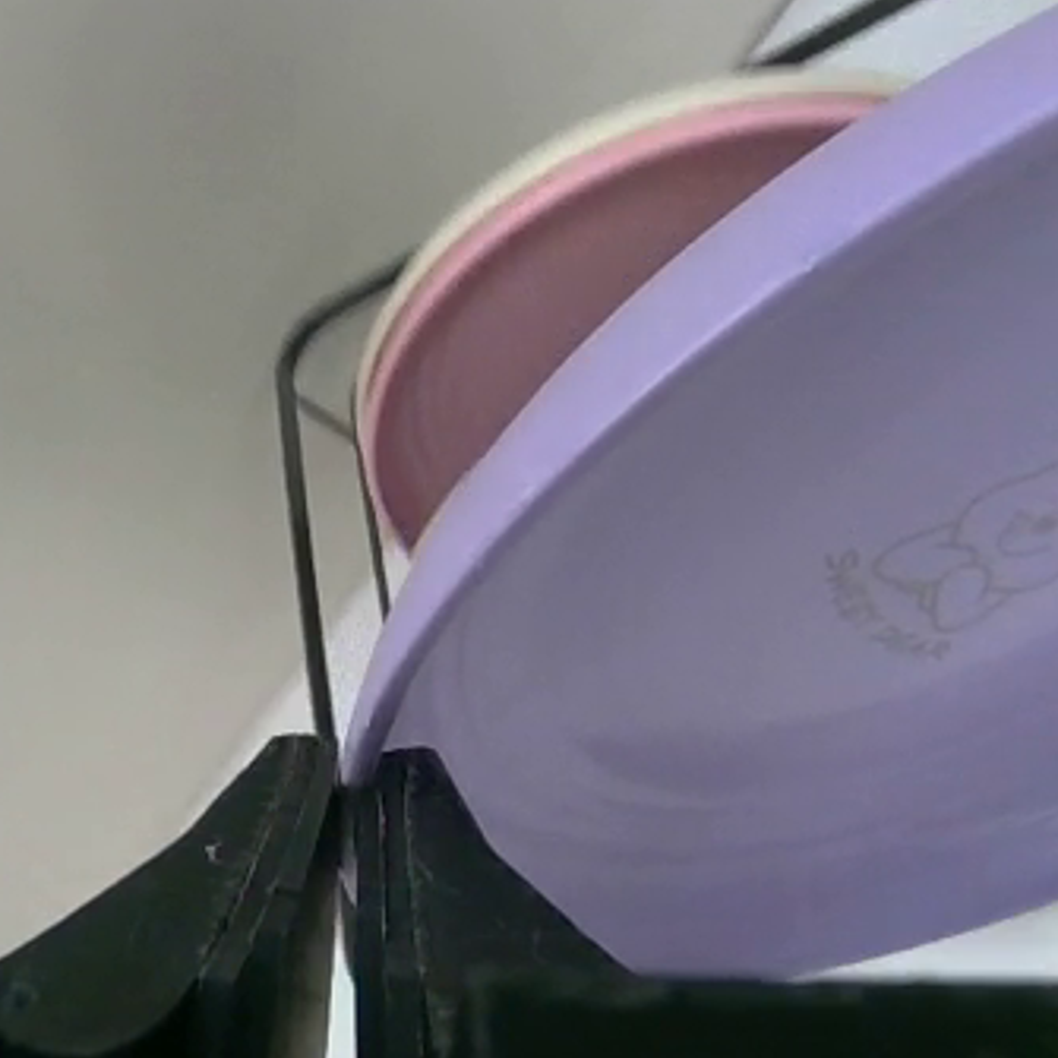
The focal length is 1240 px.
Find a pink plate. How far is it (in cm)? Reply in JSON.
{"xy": [551, 295], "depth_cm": 32.2}
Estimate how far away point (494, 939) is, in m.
0.085
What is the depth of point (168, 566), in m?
0.498
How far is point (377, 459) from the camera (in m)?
0.346
